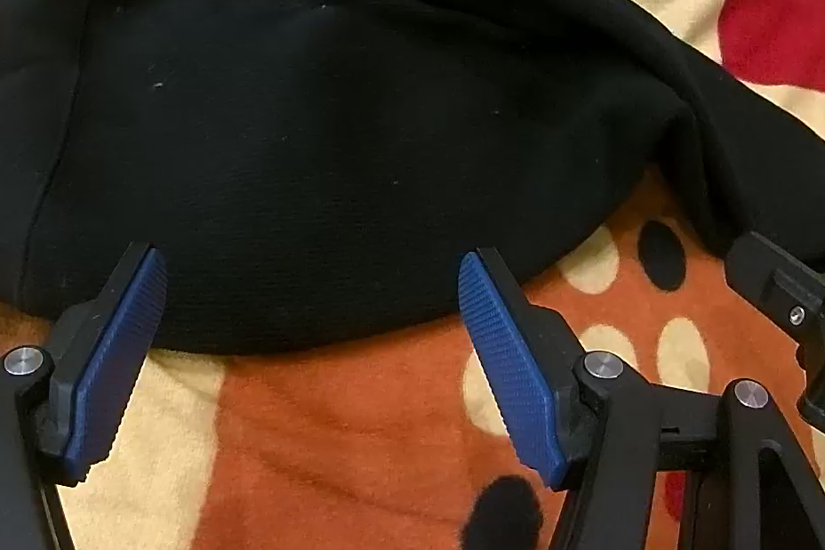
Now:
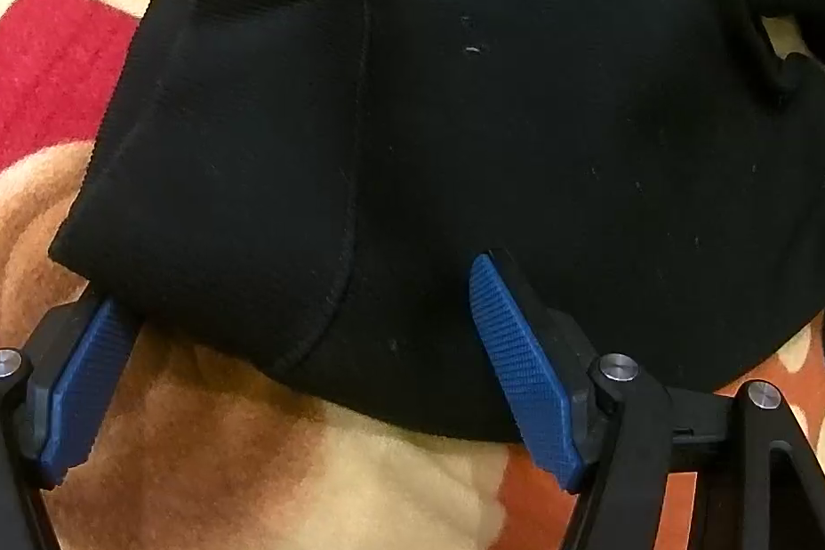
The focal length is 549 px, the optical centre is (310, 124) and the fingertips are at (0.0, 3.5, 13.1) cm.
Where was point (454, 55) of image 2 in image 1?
[144, 89]
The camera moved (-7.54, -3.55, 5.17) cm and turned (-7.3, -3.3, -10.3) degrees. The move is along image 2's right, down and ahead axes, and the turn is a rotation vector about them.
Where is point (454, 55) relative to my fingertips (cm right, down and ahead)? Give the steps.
Match in image 1: (144, 89)
Lens distortion: small
Corrected for the turn = (144, 89) rotated by (7.3, 3.3, 10.3) degrees = (190, -7)
Disparity in x = 190 - 454 = -264 px
Pixels from centre = 190 - 310 = -120 px
Depth = (focal length × move right - pixels from centre × move ahead) / disparity = (549 × (-7.54) - (-120) × 5.17) / (-264) = (-4139.46 - (-620.4)) / (-264) = -3519.06 / (-264) = 13.3 cm
Right of the camera = (x - centre x) × depth / focal length = (454 - 310) × 13.3 / 549 = 3.5 cm
Down from the camera = (y - centre y) × depth / focal length = (55 - 124) × 13.3 / 549 = -1.7 cm
From the fingertips = (right, down, depth) - fingertips = (3.5, -1.7, 13.3) - (0.0, 3.5, 13.1) = (3.5, -5.2, 0.2) cm
Is that point where the fingertips would close? no
